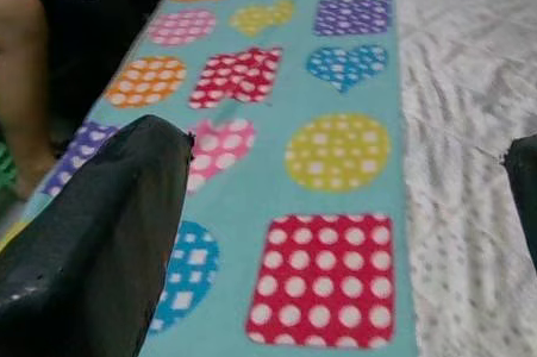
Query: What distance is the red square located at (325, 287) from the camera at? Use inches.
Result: Roughly 18 in.
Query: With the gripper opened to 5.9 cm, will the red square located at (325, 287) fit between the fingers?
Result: no
